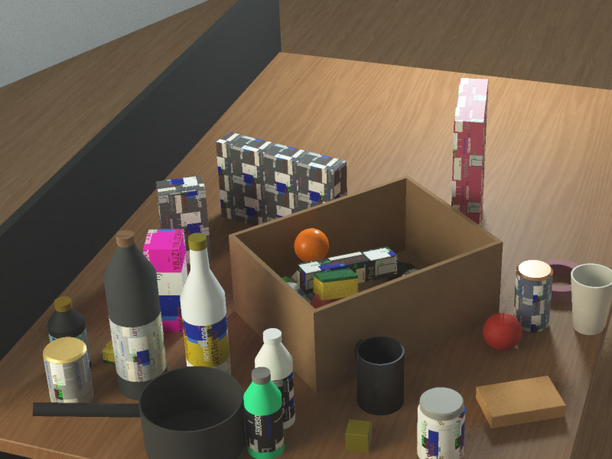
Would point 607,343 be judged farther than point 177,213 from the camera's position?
Yes

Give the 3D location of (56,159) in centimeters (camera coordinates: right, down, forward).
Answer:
(-90.7, -25.5, 469.1)

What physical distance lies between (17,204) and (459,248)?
236.0 centimetres

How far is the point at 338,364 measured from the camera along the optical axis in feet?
7.332

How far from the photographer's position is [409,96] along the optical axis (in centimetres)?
323.8

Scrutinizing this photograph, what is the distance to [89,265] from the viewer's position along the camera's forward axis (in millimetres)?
2614

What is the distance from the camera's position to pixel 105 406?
2061 millimetres

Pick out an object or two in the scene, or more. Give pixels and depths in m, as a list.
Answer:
- box (470, 148): 2.469 m

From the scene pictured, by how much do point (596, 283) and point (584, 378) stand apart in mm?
204

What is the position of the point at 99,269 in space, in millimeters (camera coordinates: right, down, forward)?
(-416, 81, 2598)

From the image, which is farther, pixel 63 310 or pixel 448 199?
pixel 448 199

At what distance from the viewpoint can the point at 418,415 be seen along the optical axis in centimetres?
203.8

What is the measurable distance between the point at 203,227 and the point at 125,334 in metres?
0.449

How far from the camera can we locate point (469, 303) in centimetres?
234.5

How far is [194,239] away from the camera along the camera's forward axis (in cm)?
211.0

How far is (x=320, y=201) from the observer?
259.4 cm

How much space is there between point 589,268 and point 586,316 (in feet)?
0.297
